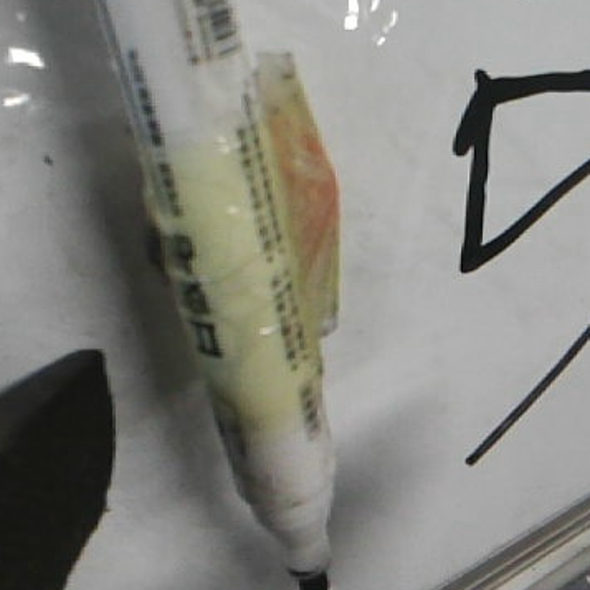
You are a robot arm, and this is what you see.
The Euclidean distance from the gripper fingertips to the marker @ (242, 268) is 35 millimeters.
